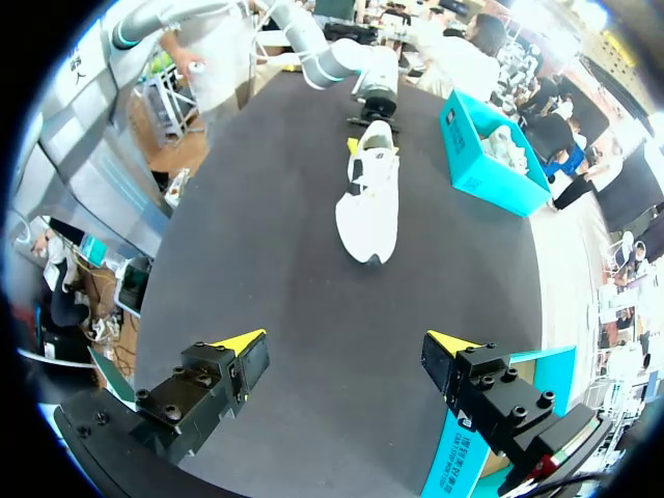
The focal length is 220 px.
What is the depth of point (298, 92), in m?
0.575
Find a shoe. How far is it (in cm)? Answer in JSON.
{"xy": [367, 210], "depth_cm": 35.2}
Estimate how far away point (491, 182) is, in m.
0.439
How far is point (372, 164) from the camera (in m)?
0.362
